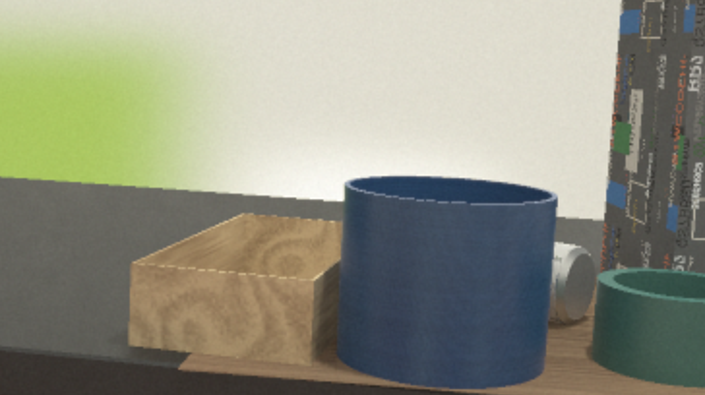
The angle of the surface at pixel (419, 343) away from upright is 0 degrees.
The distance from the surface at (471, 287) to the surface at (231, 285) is 0.14 metres.
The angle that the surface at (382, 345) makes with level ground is 89 degrees.
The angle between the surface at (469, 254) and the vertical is 0 degrees.
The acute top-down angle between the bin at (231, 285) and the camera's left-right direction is 78 degrees.
